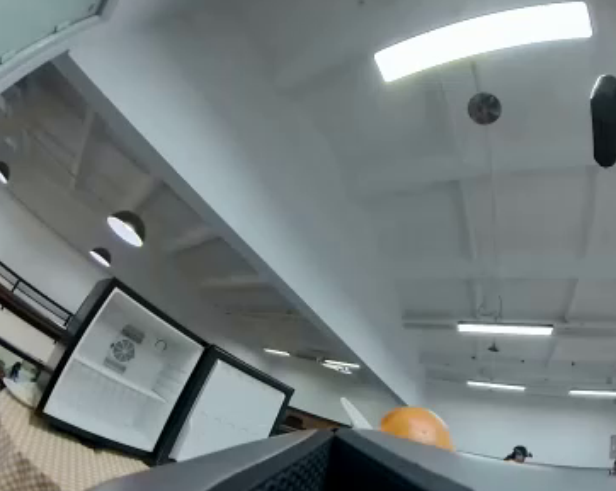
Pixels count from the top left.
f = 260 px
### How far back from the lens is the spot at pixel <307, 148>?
Approximately 273 centimeters.

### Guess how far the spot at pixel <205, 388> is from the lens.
Approximately 77 centimeters.

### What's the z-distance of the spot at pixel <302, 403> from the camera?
Approximately 582 centimeters.

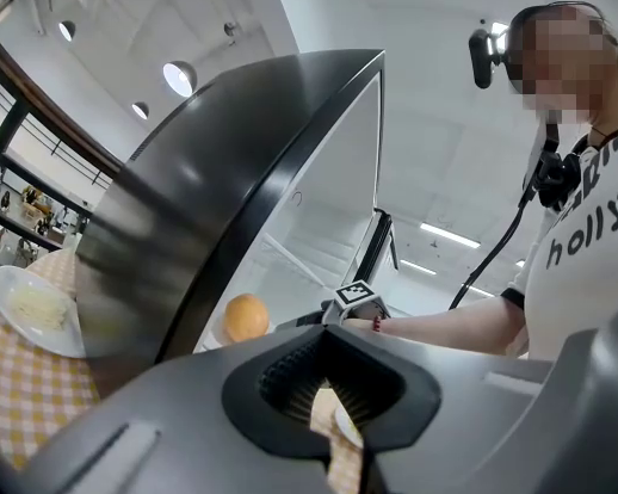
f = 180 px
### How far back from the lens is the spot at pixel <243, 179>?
Approximately 10 centimeters.

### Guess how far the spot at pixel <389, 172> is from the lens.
Approximately 325 centimeters.

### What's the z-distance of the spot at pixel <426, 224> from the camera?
Approximately 298 centimeters.

